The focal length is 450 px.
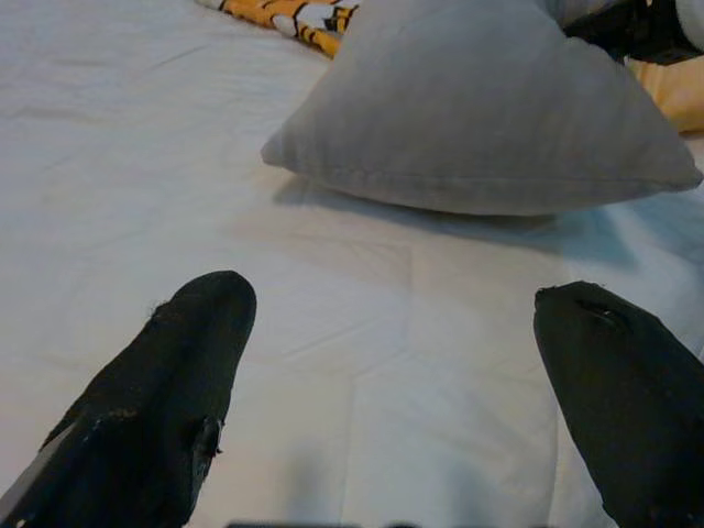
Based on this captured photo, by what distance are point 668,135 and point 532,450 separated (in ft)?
0.621

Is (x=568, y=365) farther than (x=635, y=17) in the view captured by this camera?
No

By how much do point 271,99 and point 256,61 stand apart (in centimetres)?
9.7

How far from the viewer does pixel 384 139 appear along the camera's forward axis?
29.5 cm

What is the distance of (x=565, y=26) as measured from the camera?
268 millimetres

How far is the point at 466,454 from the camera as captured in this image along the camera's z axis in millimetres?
249

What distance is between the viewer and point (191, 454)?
72 millimetres

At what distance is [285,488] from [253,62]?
486 millimetres

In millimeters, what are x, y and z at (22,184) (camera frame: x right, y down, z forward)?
(-304, -77, 412)

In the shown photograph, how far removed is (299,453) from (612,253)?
0.261m

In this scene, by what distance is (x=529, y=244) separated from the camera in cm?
33.8

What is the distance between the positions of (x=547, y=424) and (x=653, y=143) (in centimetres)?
16.7

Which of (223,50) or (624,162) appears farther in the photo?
(223,50)

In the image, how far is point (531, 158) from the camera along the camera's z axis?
0.265 meters

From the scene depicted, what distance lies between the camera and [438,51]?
27.3 centimetres

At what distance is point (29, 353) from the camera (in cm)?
29.4

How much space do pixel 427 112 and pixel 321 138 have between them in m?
0.077

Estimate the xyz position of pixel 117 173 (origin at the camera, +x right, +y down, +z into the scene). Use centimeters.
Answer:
(-22.0, -8.7, 41.7)

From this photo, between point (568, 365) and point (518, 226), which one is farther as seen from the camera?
point (518, 226)

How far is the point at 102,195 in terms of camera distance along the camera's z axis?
397mm

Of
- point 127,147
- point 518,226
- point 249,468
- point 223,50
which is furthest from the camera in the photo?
point 223,50

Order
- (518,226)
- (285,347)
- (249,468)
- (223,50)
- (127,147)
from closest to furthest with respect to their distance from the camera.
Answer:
(249,468) < (285,347) < (518,226) < (127,147) < (223,50)

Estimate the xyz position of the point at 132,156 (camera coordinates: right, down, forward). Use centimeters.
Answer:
(-21.4, -10.6, 43.3)
